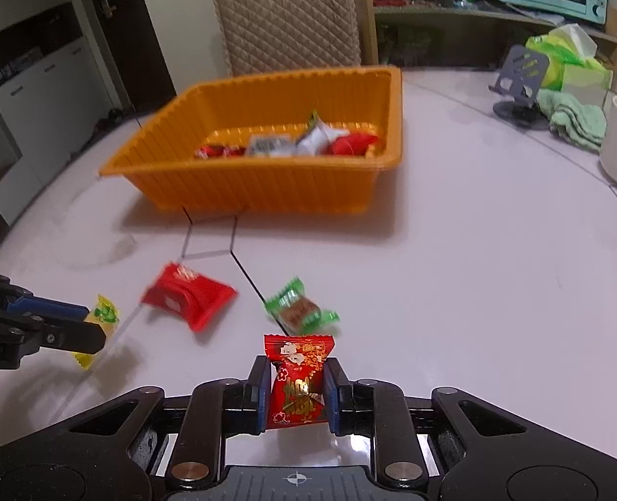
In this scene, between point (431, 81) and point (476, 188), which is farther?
point (431, 81)

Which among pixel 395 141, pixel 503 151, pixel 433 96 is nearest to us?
pixel 395 141

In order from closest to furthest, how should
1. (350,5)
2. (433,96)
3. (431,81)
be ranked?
(433,96) → (431,81) → (350,5)

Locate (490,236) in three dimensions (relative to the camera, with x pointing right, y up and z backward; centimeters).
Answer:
(14.7, 1.4, -27.0)

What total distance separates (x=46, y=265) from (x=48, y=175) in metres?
2.25

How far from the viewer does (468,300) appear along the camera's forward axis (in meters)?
0.23

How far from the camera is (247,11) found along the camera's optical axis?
3.093 feet

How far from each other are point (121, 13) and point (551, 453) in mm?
3392

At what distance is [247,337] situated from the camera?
0.781ft

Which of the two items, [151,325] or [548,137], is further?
[548,137]

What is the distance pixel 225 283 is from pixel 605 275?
31.1cm

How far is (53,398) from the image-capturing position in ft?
0.71

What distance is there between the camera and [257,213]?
0.33 m

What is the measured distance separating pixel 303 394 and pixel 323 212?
0.673ft

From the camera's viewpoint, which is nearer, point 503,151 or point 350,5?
point 503,151

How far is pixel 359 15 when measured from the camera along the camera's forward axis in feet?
2.96

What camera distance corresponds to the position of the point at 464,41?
115.6cm

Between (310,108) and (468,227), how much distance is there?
243mm

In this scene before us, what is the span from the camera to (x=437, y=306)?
0.764 feet

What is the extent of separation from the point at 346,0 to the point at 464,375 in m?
1.10

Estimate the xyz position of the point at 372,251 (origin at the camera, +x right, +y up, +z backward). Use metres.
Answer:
(0.049, 0.000, -0.276)

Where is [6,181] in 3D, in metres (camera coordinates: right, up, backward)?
(-1.781, 0.454, -1.584)

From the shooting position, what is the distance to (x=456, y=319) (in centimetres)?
22.4
